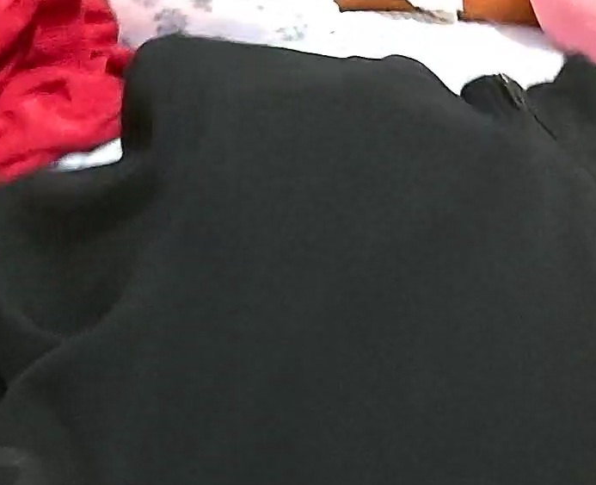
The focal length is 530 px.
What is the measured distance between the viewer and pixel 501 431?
0.440 ft

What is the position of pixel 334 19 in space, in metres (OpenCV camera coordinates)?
(0.050, -0.227, 0.511)

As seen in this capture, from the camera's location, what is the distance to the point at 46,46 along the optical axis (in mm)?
332

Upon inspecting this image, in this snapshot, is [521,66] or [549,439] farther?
[521,66]

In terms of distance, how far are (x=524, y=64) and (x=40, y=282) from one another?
0.550 meters

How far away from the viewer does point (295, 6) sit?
471 mm

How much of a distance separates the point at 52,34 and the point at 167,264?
10.60 inches

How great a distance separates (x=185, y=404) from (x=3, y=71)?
0.953ft

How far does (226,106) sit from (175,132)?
0.88 inches

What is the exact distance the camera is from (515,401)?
0.463 ft

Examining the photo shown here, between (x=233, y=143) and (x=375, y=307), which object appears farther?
(x=233, y=143)

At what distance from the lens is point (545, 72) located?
0.513 m

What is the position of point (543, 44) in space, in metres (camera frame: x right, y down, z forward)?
(0.342, -0.280, 0.632)

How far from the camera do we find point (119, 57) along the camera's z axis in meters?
0.371

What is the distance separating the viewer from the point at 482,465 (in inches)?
4.98

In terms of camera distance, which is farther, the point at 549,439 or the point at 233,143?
the point at 233,143

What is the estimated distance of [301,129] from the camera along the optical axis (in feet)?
0.647

